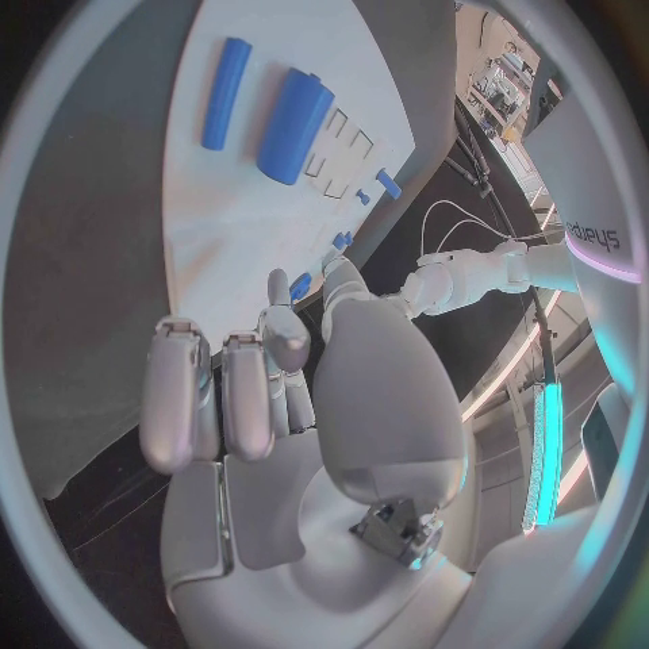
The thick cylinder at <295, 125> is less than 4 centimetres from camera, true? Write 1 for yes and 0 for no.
0
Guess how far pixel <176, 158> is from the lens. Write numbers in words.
seven centimetres
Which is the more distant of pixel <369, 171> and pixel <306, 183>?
pixel <369, 171>
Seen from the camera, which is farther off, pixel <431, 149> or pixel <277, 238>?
pixel <431, 149>
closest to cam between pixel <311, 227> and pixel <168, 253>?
pixel <168, 253>
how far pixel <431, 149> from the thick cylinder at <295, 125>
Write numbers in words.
forty-seven centimetres
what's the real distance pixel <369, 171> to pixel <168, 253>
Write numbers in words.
twenty-six centimetres
